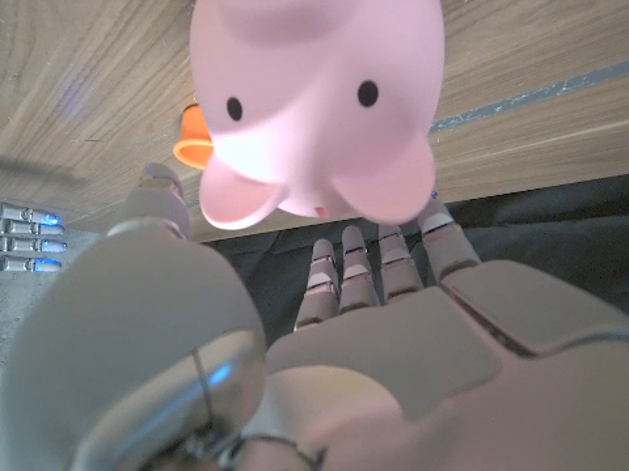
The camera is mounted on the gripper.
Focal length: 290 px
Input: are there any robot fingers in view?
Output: yes, there are several
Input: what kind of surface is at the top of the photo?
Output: a wood-grain tabletop
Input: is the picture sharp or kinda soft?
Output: it's a bit soft and grainy, though the main shapes are still easy to make out.
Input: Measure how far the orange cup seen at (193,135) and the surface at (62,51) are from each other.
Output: Looks like 9.7 centimetres.
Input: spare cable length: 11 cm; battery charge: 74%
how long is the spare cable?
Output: the spare cable is 11 cm long.
